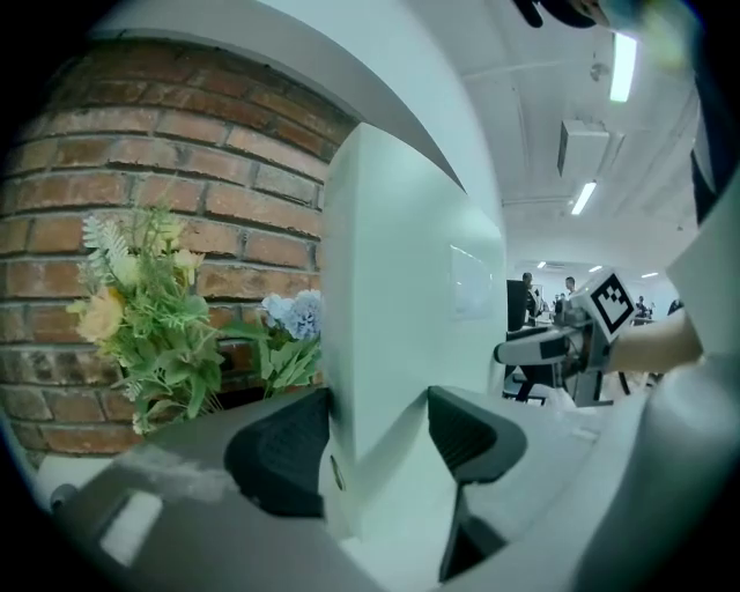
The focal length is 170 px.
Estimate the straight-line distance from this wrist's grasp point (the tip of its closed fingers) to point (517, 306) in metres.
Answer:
1.773

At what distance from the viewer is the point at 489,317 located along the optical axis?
0.128 m

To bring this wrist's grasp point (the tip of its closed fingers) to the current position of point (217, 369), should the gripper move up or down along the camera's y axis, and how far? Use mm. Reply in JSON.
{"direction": "down", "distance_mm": 22}

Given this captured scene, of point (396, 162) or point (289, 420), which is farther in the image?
point (396, 162)

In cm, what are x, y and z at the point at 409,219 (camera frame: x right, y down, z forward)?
(1.8, -4.1, 8.3)

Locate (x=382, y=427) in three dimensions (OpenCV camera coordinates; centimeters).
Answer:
(0.4, 6.3, 7.4)

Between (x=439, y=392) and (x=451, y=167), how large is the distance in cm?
61.0

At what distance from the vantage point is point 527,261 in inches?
123.78

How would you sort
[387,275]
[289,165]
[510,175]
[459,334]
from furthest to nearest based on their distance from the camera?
[510,175]
[289,165]
[459,334]
[387,275]

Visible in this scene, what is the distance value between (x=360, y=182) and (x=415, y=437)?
0.462ft

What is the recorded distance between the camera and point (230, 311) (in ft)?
0.698

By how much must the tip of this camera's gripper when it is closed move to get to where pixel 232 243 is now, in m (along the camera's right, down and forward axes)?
(-0.214, -0.135, 0.097)

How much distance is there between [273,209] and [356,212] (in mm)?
261

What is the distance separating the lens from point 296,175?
26.2cm

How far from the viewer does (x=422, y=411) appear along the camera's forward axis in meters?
0.088

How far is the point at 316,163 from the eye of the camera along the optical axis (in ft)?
0.938

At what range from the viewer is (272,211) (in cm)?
24.4

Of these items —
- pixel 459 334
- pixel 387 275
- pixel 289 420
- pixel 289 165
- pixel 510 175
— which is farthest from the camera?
pixel 510 175

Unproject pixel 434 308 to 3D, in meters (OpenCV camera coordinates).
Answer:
(0.033, 0.005, 0.092)

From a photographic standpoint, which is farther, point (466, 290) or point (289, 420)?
point (466, 290)

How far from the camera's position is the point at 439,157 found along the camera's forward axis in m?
0.403

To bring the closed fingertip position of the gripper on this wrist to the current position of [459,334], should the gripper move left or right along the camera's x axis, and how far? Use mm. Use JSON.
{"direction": "right", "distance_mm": 47}

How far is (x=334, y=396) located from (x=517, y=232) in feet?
15.414

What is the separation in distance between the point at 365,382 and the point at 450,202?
11.8cm

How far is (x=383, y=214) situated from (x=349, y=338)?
5.7cm

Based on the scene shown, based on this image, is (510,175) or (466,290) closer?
(466,290)

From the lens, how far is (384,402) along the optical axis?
0.074m
